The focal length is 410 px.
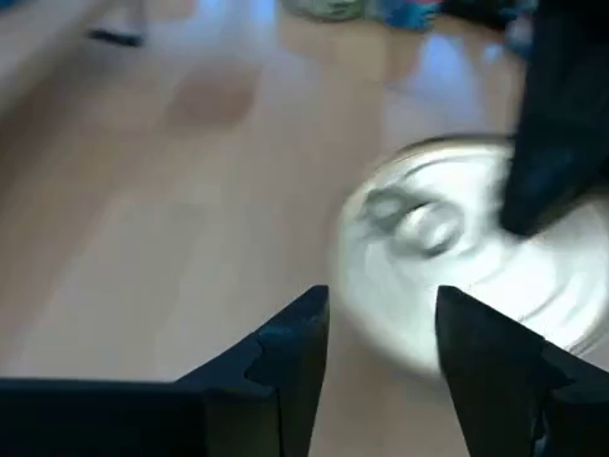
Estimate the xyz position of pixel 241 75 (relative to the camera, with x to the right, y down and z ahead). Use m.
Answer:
(-0.038, -0.096, 0.262)

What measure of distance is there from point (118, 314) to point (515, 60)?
0.352 m

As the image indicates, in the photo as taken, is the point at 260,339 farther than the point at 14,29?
No

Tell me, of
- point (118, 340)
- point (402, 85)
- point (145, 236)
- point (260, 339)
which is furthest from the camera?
point (402, 85)

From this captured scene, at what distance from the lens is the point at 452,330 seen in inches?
3.53

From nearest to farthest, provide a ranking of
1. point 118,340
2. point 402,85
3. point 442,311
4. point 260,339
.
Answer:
point 260,339 < point 442,311 < point 118,340 < point 402,85

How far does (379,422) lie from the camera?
0.492 ft

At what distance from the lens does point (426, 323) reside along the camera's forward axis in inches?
5.53

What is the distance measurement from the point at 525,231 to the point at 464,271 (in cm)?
2.9

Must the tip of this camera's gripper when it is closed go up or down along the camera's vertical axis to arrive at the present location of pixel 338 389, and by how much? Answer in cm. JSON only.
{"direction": "down", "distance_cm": 4.1}

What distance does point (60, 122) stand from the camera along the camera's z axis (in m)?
0.217

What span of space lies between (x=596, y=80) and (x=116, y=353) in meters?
0.182

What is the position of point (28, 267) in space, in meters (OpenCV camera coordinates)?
(-0.106, 0.015, 0.170)

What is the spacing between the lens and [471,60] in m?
0.325

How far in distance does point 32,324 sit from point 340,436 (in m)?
0.118

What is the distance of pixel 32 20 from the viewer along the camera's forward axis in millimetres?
192

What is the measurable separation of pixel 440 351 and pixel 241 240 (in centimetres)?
11.4

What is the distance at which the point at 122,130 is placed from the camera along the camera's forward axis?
0.220m

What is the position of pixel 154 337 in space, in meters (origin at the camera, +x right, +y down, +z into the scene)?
(-0.056, 0.041, 0.159)

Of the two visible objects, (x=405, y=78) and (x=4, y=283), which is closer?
(x=4, y=283)

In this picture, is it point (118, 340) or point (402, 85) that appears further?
point (402, 85)

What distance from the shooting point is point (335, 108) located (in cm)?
25.8

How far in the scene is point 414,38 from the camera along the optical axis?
0.330 meters

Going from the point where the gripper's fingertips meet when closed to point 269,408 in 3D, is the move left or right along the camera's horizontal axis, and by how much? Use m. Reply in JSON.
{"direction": "left", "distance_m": 0.025}

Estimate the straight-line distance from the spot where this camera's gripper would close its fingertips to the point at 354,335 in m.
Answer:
0.066

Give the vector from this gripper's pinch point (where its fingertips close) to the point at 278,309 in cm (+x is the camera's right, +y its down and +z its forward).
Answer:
(-3.2, 1.3, 6.5)

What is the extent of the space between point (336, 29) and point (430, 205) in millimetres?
216
